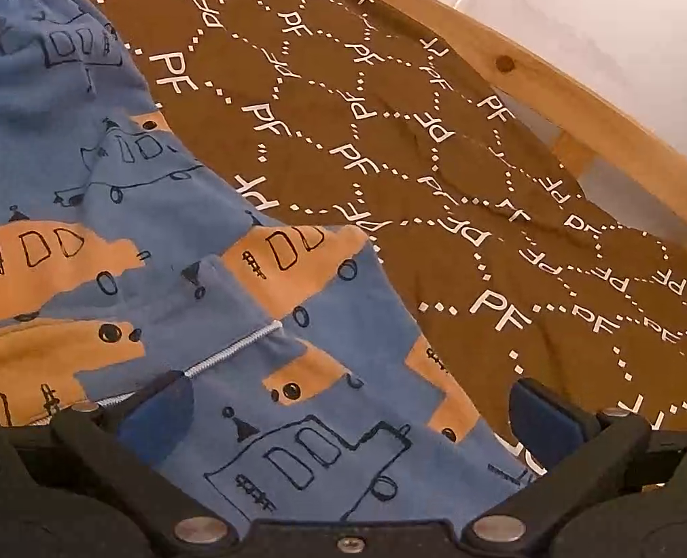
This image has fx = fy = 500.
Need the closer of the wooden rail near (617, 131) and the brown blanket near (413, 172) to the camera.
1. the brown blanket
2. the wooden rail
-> 1
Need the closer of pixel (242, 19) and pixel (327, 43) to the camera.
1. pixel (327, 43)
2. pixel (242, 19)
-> 2
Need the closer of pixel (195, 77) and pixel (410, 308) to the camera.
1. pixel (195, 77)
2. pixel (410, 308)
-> 2
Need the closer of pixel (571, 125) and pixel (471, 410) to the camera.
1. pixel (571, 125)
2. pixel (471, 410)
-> 2
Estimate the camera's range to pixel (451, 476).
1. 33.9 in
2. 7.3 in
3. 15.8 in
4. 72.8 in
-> 2
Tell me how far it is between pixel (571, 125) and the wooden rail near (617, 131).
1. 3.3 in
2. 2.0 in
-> 2
